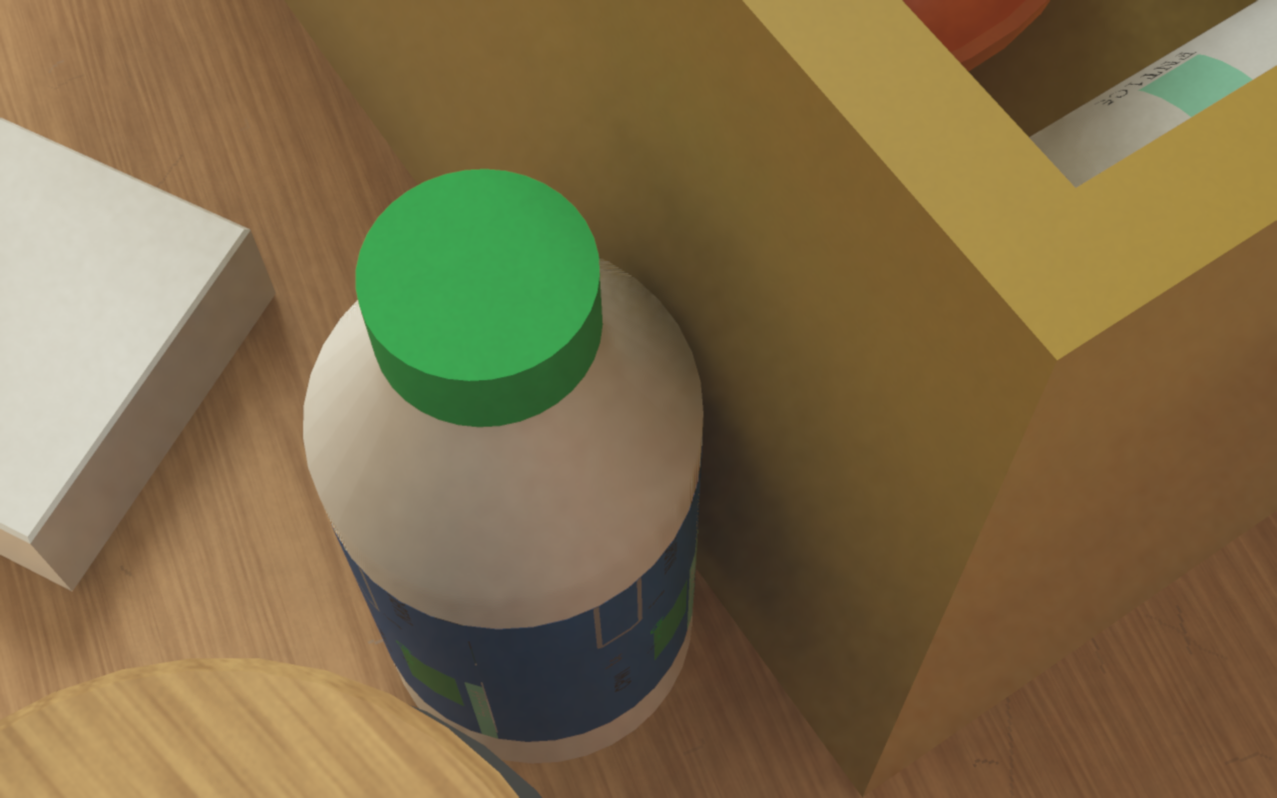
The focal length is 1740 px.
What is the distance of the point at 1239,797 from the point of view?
31.1 cm

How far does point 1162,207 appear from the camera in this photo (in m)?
0.166

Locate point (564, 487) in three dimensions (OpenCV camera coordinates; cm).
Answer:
(-1.0, 1.2, 22.8)

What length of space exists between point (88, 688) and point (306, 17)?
0.231 meters

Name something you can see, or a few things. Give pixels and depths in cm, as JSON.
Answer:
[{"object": "bottle", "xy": [512, 466], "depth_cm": 22.4}]

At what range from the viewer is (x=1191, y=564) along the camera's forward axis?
324mm

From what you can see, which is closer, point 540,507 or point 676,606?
point 540,507

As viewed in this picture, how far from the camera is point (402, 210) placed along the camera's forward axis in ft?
0.713

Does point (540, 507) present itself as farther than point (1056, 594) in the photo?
No

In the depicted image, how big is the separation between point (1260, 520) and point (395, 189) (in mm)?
187

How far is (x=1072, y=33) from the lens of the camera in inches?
15.04

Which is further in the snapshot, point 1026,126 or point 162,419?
point 1026,126

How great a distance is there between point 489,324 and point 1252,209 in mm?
89

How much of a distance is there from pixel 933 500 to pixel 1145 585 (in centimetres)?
12.1

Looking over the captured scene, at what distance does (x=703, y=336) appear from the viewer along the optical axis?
0.818 ft

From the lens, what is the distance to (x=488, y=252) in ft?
0.704

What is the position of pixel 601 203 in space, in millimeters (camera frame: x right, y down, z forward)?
(-6, -29, 259)

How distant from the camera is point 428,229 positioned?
216 mm
